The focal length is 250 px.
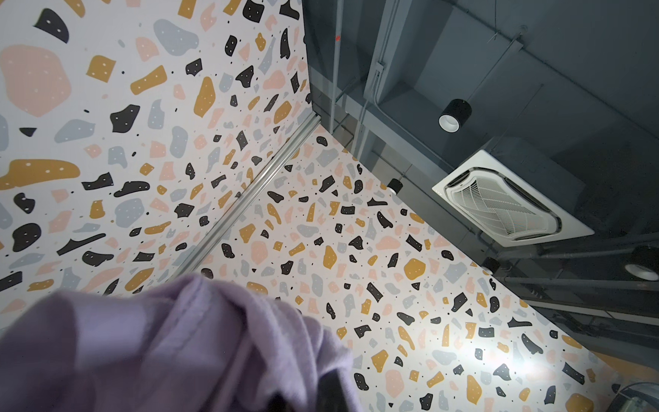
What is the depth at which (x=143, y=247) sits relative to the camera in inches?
19.45

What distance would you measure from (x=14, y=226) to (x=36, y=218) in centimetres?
2.0

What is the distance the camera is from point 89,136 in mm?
290

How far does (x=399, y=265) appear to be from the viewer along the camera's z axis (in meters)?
0.725

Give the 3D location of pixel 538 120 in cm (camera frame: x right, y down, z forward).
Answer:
(166.6, -63.1, 219.8)

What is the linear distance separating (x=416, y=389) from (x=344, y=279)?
1.025ft

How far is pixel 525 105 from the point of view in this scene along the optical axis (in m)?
2.196

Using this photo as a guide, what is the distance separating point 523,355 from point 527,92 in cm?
212.8

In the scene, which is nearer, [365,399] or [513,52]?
[365,399]

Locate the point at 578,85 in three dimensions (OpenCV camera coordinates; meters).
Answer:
(1.654, -0.748, 1.867)

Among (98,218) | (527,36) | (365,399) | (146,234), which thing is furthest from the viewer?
(527,36)

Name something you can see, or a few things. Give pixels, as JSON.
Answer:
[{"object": "cloth", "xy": [150, 353]}]

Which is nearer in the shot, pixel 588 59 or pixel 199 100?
pixel 199 100

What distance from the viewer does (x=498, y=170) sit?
188.6 cm

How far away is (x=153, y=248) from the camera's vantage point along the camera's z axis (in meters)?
0.523

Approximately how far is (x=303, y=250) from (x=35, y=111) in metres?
0.561

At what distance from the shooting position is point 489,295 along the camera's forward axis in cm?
72.1

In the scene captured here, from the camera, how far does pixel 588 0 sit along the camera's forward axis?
1.595 m
